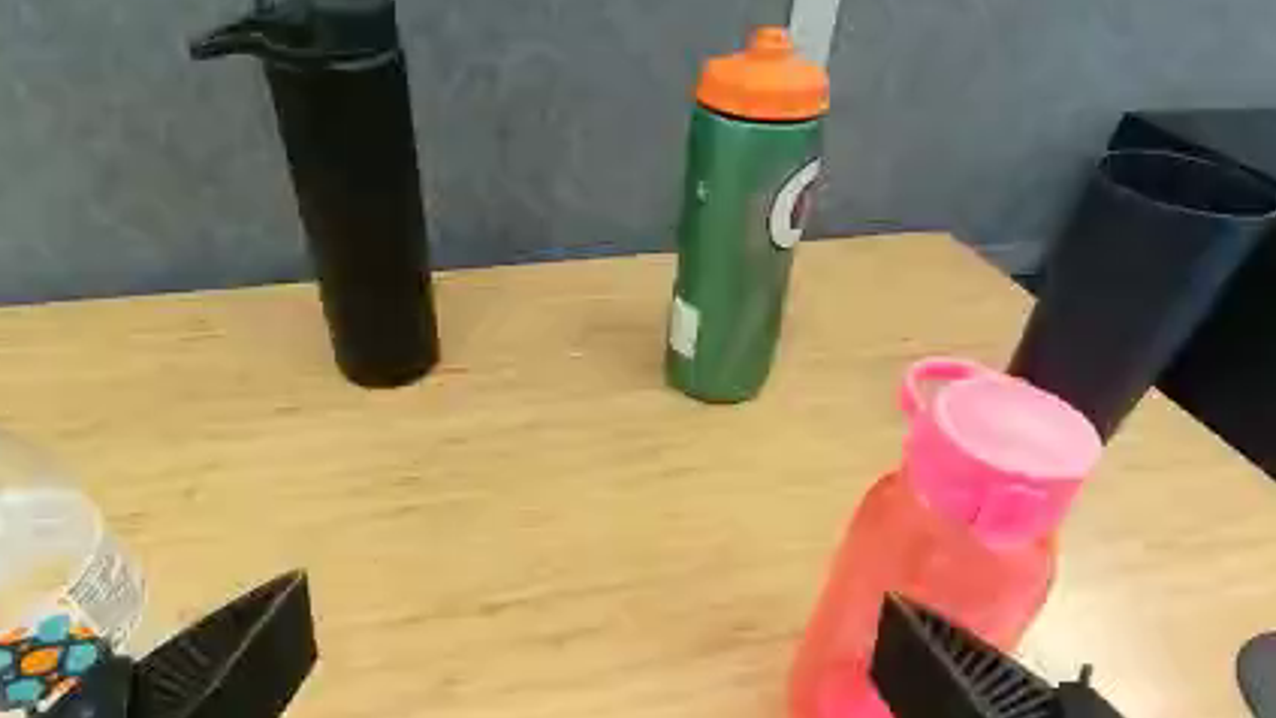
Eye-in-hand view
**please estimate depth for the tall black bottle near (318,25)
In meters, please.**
The tall black bottle near (318,25) has a depth from the camera of 0.348 meters.

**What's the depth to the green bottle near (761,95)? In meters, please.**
In camera coordinates, the green bottle near (761,95) has a depth of 0.369 meters.

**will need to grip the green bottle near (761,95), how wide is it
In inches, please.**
Width-wise, the green bottle near (761,95) comes in at 2.7 inches.

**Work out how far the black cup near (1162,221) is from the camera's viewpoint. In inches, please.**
The depth of the black cup near (1162,221) is 13.9 inches.

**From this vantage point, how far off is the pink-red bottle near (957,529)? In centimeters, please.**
The distance between the lens and the pink-red bottle near (957,529) is 21.2 centimeters.

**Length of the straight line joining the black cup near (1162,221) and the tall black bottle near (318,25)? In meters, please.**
From the black cup near (1162,221) to the tall black bottle near (318,25) it is 0.429 meters.

